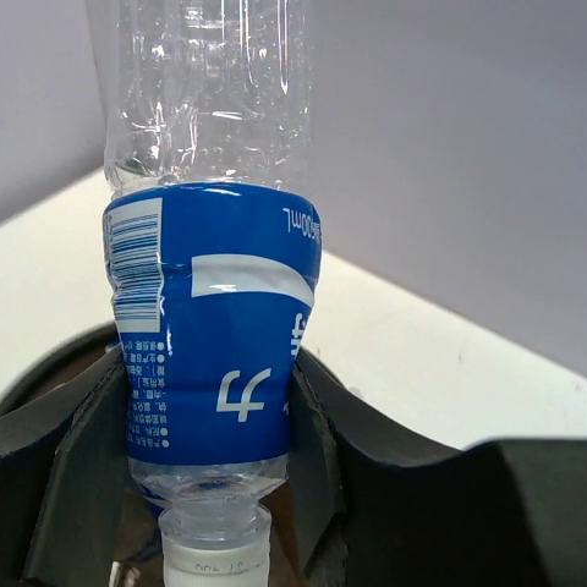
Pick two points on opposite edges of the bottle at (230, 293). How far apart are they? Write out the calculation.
Actual span ≈ 5.2 cm
Opposite edges: (114, 293), (313, 293)
Apparent span = 313 - 114 = 199 px
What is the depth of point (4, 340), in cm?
57.8
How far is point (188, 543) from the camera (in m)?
0.119
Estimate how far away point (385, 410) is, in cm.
52.8
